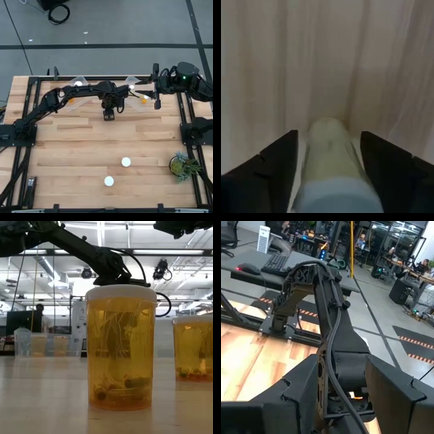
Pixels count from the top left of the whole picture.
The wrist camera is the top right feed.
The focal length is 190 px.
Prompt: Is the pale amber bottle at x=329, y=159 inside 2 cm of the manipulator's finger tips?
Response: no

